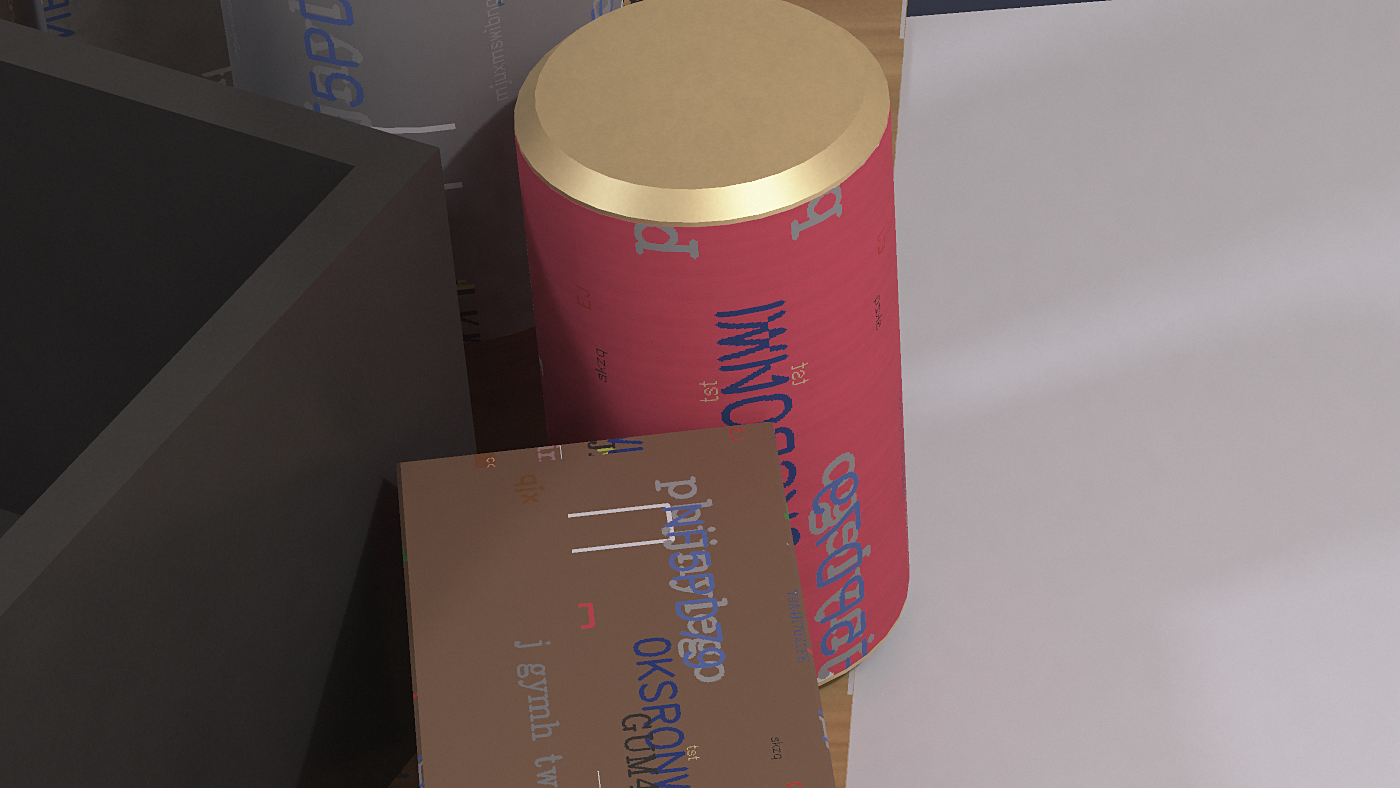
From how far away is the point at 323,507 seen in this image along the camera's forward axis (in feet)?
2.538

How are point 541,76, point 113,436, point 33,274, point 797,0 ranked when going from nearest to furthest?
point 113,436 < point 541,76 < point 33,274 < point 797,0

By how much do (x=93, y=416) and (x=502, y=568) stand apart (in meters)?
0.127

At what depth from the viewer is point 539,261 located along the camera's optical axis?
788 mm

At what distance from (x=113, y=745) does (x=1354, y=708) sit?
23.8cm

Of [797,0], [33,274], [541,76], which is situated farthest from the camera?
[797,0]

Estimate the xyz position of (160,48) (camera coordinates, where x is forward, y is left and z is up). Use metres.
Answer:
(0.908, 0.110, 0.070)

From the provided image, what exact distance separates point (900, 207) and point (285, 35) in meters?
0.179

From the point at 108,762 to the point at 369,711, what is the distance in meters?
0.087

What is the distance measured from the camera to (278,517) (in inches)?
29.93

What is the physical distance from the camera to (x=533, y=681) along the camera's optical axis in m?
0.739

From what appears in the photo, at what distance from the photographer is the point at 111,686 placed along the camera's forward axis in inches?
28.59

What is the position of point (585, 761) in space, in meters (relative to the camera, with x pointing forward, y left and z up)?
(0.724, 0.019, -0.060)

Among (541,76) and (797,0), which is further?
(797,0)

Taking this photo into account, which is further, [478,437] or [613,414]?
[478,437]

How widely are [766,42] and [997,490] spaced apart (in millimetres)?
131

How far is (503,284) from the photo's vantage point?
0.853 metres

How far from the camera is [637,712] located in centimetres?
73.2

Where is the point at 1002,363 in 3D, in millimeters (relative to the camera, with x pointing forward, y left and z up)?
(911, -62, 6)

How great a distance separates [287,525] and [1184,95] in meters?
0.289

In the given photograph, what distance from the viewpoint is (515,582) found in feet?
2.487

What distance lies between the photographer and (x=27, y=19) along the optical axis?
3.030 ft

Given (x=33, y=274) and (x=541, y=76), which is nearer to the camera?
(x=541, y=76)
